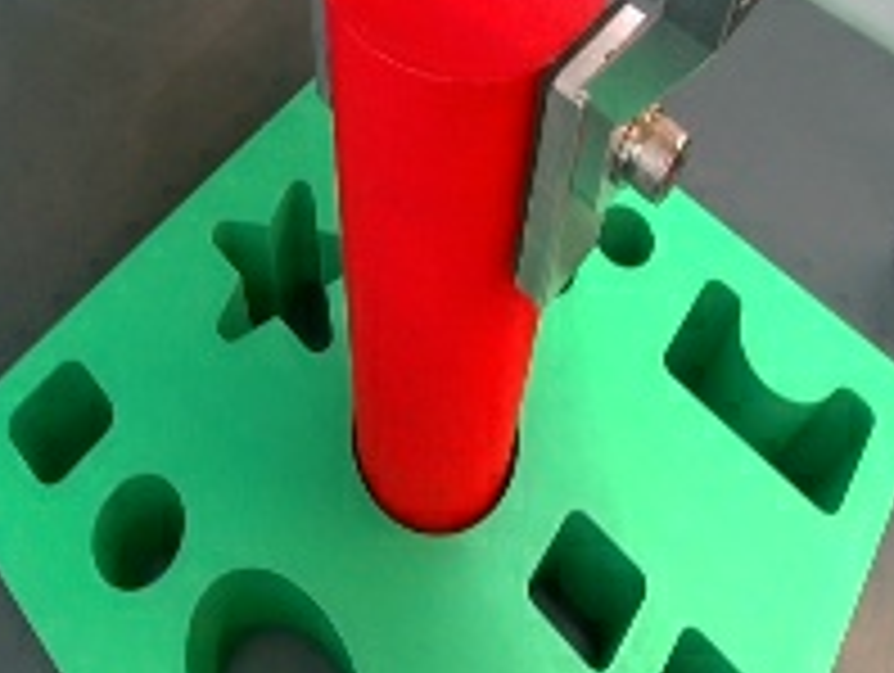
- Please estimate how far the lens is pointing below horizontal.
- roughly 58°
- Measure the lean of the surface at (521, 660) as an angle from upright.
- roughly 90°
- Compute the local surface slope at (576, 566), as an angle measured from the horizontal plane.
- roughly 87°
